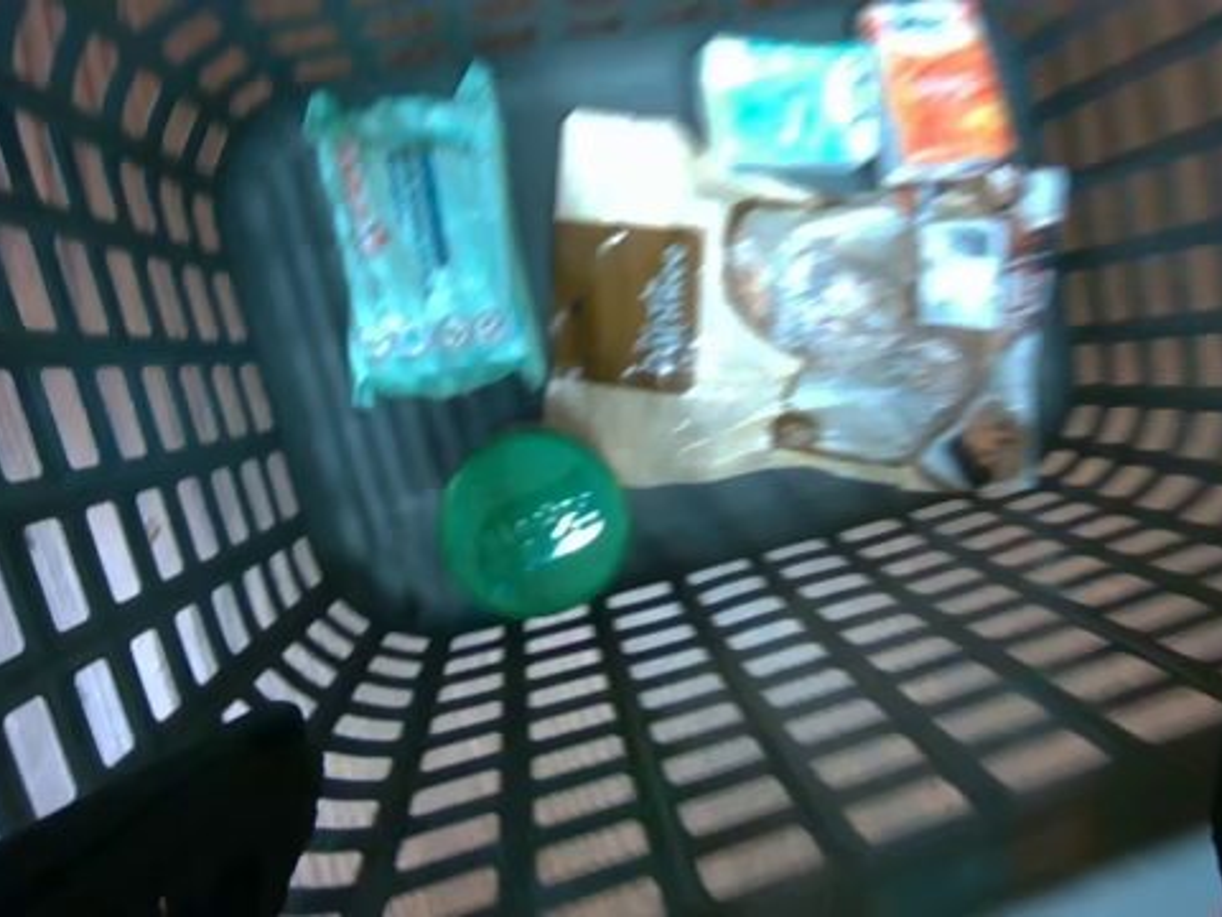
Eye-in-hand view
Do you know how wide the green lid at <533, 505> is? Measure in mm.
about 65mm

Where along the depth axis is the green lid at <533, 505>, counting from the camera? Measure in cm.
about 29.0cm

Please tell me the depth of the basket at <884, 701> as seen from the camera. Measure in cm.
about 24.0cm

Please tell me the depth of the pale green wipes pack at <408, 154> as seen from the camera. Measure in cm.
about 32.2cm

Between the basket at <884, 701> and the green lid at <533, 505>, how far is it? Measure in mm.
about 135mm

